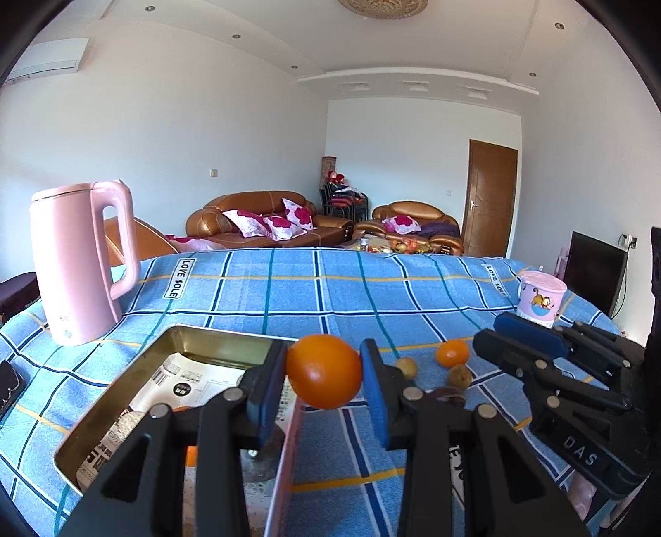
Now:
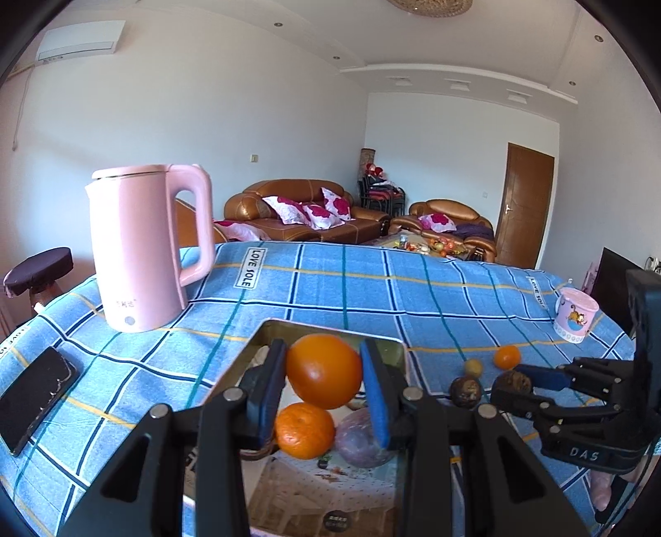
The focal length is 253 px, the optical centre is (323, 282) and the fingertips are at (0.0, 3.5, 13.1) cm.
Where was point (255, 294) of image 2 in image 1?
[180, 303]
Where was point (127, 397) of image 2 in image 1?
[57, 402]
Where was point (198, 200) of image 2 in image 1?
[120, 215]
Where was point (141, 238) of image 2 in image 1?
[71, 254]
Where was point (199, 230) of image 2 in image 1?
[123, 243]
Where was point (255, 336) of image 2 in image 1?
[157, 344]
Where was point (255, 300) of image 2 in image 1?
[180, 309]
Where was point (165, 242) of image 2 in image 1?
[94, 257]
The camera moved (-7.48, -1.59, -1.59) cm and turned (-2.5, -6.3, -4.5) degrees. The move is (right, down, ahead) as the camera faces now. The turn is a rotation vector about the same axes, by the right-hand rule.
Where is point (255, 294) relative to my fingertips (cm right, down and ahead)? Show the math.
Same point in image 1: (180, 303)
Lens distortion: too large to triangulate
Depth by eye ≈ 37.4 cm
Right of the camera ≈ -10.3 cm
Down from the camera ≈ 1.8 cm
From the fingertips = (right, down, depth) − fingertips = (-10.3, 1.8, 37.4) − (0.0, 3.5, 13.1) = (-10.3, -1.7, 24.3) cm
Would closing now pinch that exact spot? no
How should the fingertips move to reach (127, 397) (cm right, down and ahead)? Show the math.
Same point in image 1: (57, 402)
Lens distortion: too large to triangulate
Depth by eye ≈ 17.1 cm
Right of the camera ≈ -19.0 cm
Down from the camera ≈ 11.2 cm
From the fingertips = (right, down, depth) − fingertips = (-19.0, 11.2, 17.1) − (0.0, 3.5, 13.1) = (-19.0, 7.7, 4.0) cm
Would closing now pinch that exact spot? no
